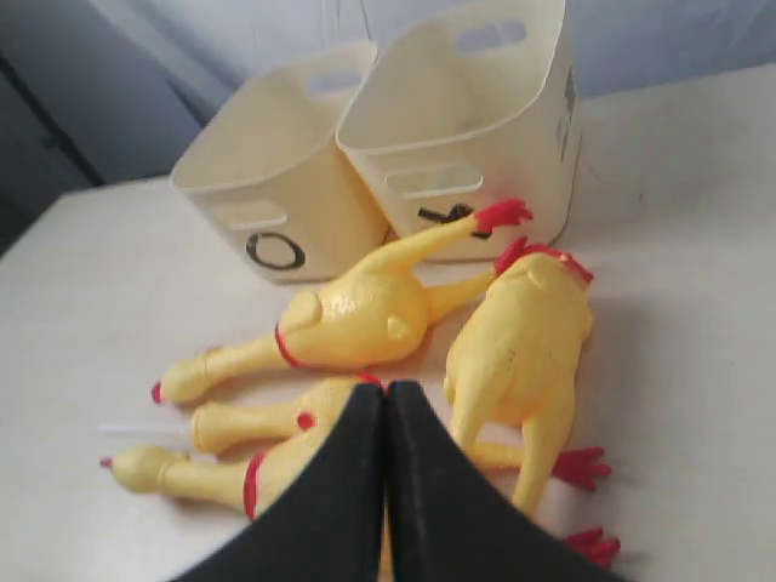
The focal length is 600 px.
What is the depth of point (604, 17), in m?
0.711
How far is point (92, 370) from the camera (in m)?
0.653
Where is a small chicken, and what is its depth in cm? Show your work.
Pixel: (367, 318)
Endpoints: (329, 283), (373, 362)
Span in the image = sqrt((373 - 329)**2 + (362 - 283)**2) = 90 px
Real span ~ 7.0 cm
Distance from the camera = focal length * real span / span in the image = 600 * 7.0 / 90 = 46.7 cm
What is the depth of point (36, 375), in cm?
68.8
